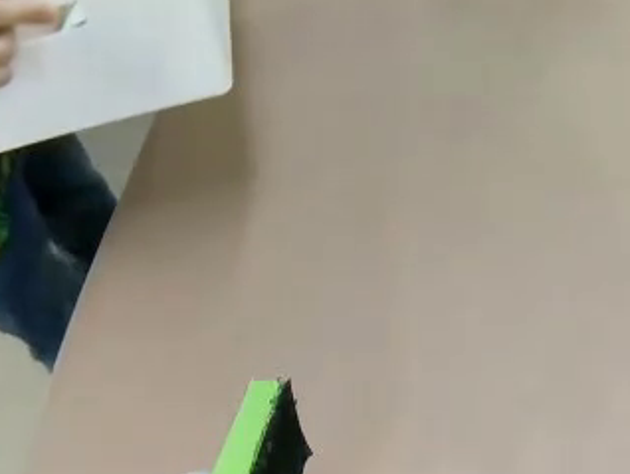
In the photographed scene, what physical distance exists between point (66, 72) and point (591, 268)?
0.41 meters

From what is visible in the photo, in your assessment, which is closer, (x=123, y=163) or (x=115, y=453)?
(x=115, y=453)

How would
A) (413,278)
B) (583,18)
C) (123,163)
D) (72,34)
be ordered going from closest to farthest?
(72,34) → (413,278) → (583,18) → (123,163)

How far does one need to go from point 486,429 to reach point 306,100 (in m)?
0.36

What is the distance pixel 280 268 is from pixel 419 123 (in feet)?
0.60

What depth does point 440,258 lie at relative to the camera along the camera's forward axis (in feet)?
1.83

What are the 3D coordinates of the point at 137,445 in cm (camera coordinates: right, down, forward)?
(-13.8, 16.0, 52.8)

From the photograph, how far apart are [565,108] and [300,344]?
0.31 meters

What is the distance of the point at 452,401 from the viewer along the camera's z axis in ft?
1.61

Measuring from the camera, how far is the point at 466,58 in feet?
2.19

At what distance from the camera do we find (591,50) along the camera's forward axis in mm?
643

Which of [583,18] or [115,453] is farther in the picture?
[583,18]

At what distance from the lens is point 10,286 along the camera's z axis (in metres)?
0.78

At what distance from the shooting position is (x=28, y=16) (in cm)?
40.8

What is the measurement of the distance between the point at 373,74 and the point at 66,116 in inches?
12.14

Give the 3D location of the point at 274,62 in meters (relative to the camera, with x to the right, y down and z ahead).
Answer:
(-0.044, -0.178, 0.727)

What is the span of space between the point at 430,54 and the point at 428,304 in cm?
27.5

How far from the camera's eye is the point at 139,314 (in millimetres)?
594

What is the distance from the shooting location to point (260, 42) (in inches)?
29.41

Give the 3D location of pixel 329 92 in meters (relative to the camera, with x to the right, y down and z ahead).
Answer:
(0.013, -0.139, 0.683)

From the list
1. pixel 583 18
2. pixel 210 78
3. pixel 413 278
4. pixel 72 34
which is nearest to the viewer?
pixel 72 34

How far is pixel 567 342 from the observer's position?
0.49m

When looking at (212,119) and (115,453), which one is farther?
(212,119)
